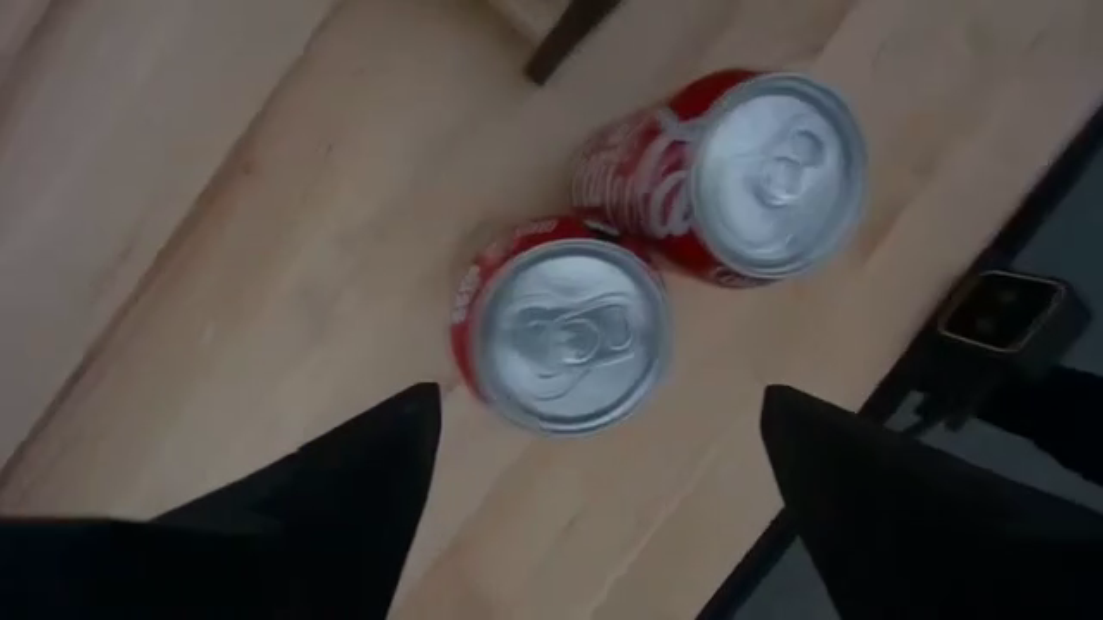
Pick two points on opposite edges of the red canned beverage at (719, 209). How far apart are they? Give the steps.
Physical span ~ 6.0 cm
Edges: (719, 73), (719, 283)
Span in pixels = 283 - 73 = 210 px
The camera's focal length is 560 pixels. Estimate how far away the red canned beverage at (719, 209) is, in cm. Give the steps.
Depth = focal length * physical span / span in pixels = 560 * 6.0 / 210 = 16.0 cm
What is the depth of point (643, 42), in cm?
26.1
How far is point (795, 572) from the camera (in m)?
0.337
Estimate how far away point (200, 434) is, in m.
0.258
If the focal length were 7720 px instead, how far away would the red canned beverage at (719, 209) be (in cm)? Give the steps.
Depth = focal length * physical span / span in pixels = 7720 * 6.0 / 210 = 220.6 cm
